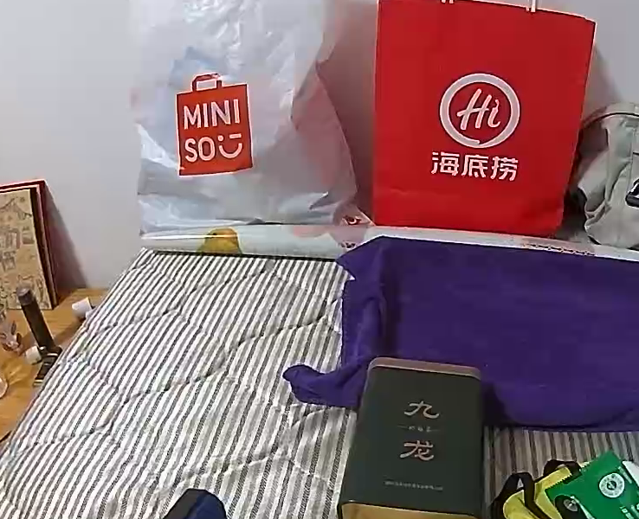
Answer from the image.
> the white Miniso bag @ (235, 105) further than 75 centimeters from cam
no
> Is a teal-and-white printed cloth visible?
no
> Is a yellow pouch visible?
yes
